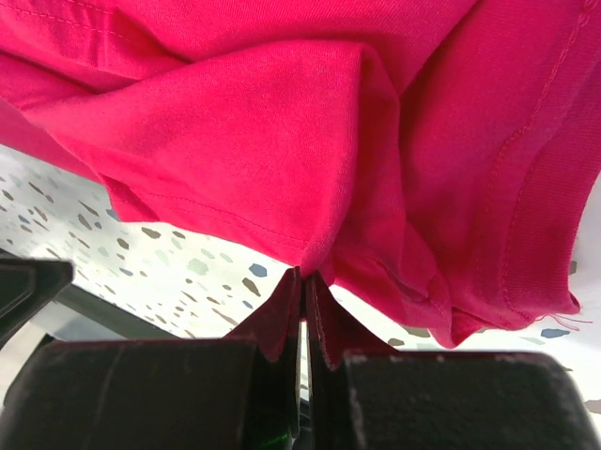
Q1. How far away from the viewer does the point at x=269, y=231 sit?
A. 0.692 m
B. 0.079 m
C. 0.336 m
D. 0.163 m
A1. D. 0.163 m

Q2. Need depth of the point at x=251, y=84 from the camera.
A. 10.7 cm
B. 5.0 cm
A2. A. 10.7 cm

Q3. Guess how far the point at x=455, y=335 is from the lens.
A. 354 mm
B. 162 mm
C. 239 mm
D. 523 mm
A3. B. 162 mm

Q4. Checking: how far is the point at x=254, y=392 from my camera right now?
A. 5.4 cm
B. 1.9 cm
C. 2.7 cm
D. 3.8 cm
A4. D. 3.8 cm

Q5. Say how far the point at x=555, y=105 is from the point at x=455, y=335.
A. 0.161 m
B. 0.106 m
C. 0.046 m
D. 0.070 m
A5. B. 0.106 m

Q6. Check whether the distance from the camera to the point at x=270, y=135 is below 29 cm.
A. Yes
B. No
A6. A. Yes

